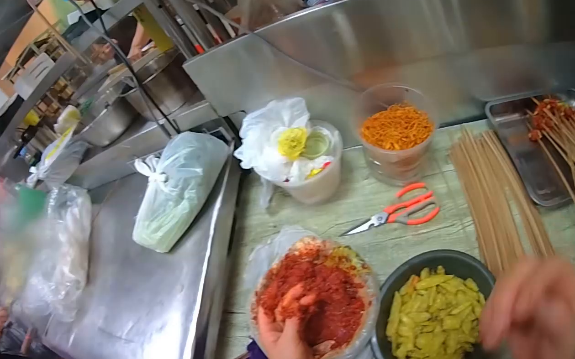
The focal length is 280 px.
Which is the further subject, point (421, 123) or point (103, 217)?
point (103, 217)

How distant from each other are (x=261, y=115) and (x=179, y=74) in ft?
0.79

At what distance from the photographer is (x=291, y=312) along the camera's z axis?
354mm

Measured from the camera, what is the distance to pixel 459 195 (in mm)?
488

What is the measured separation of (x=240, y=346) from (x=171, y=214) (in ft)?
0.97

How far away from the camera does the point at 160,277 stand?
1.588 feet

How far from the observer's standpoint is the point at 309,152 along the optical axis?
23.71 inches

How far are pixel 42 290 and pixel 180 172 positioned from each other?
0.49 m

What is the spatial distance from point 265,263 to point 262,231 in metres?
0.10

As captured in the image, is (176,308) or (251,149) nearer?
(176,308)

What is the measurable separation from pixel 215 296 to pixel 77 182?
0.74 meters

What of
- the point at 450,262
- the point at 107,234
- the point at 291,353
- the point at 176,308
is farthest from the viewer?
the point at 107,234

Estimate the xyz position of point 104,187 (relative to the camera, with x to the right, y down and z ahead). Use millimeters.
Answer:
(-638, 24, 837)

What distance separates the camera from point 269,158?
0.54 m

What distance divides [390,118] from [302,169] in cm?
20.6

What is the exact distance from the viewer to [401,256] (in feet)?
1.55

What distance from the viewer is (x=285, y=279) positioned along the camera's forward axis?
47.1cm

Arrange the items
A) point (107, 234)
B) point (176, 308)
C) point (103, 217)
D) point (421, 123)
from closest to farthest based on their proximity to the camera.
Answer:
point (176, 308) → point (421, 123) → point (107, 234) → point (103, 217)

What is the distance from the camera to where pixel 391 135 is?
49.5 centimetres

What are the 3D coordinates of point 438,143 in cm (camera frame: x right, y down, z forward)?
(35.6, -8.5, 58.6)

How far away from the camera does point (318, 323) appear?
0.43 m

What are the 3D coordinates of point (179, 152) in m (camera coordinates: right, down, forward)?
(-0.214, -0.055, 0.531)

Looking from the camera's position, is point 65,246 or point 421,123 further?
point 65,246
